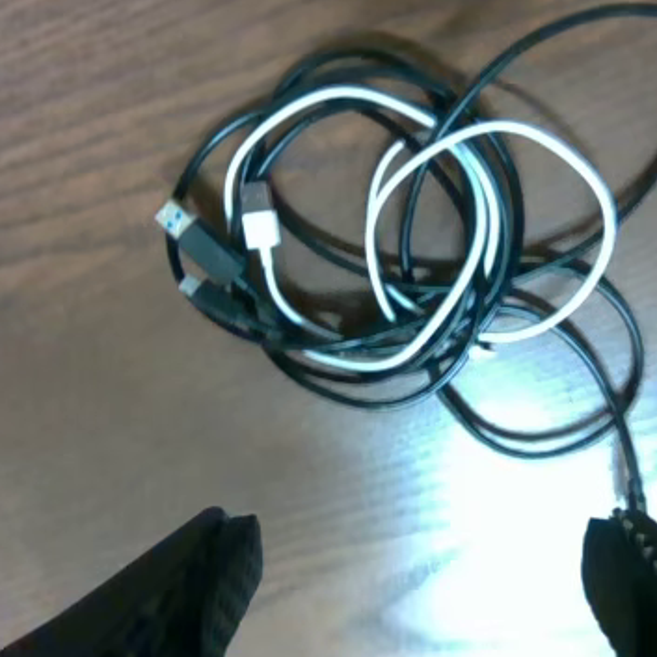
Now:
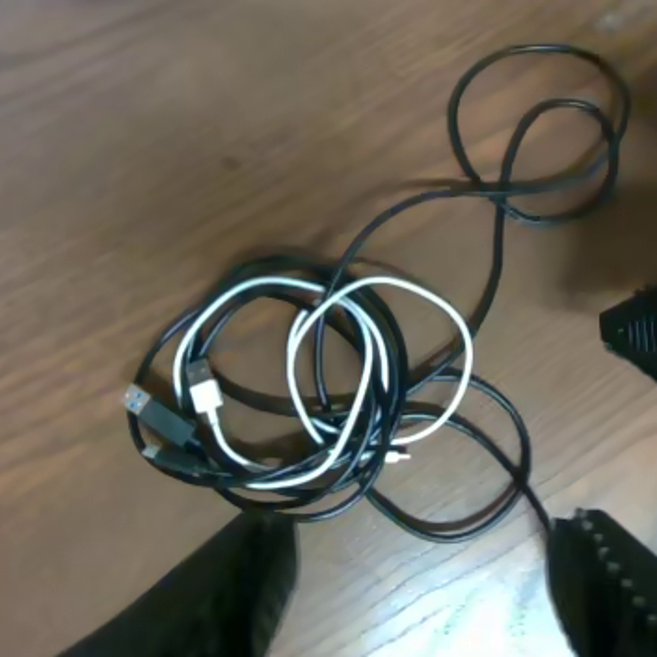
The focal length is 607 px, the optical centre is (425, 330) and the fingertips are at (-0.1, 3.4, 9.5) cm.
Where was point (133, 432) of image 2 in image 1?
[170, 257]
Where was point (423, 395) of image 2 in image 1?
[530, 284]
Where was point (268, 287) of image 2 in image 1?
[360, 103]
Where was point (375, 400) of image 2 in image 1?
[471, 285]
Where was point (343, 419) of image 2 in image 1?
[426, 301]
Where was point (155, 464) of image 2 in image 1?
[194, 303]
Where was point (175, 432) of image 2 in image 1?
[220, 269]
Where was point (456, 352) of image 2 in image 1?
[591, 240]
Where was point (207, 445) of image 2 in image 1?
[257, 292]
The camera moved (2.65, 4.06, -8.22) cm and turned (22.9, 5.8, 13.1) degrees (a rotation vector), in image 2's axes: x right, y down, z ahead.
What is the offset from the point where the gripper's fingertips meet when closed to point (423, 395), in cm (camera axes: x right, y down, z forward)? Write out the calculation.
Same point in image 1: (530, 284)
Lens distortion: small
With the camera's turn undone = (530, 284) rotated by (-22.9, -5.8, -13.1) degrees = (486, 514)
Shift in y = 514 - 395 = 119 px
Pixels from centre = 514 - 330 = 184 px
Depth = (focal length × move down - pixels from centre × move ahead) / shift = (607 × 4.06 - 184 × (-8.22)) / 119 = (2464.42 - (-1512.48)) / 119 = 3976.9 / 119 = 33.4 cm
Right of the camera = (x - centre x) × depth / focal length = (423 - 425) × 33.4 / 607 = -0.1 cm
Down from the camera = (y - centre y) × depth / focal length = (395 - 330) × 33.4 / 607 = 3.6 cm
Offset = (right, down, depth) - fingertips = (-0.1, 3.6, 33.4) - (-0.1, 3.4, 9.5) = (0.0, 0.2, 23.9) cm
Between the fingers? no
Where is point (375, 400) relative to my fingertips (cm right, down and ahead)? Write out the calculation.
Same point in image 1: (471, 285)
Lens distortion: small
With the camera's turn undone = (471, 285) rotated by (-22.9, -5.8, -13.1) degrees = (427, 530)
Shift in y = 530 - 400 = 130 px
Pixels from centre = 530 - 330 = 200 px
Depth = (focal length × move down - pixels from centre × move ahead) / shift = (607 × 4.06 - 200 × (-8.22)) / 130 = (2464.42 - (-1644)) / 130 = 4108.42 / 130 = 31.6 cm
Right of the camera = (x - centre x) × depth / focal length = (375 - 425) × 31.6 / 607 = -2.6 cm
Down from the camera = (y - centre y) × depth / focal length = (400 - 330) × 31.6 / 607 = 3.6 cm
Offset = (right, down, depth) - fingertips = (-2.6, 3.6, 31.6) - (-0.1, 3.4, 9.5) = (-2.5, 0.2, 22.1) cm
Between the fingers? no
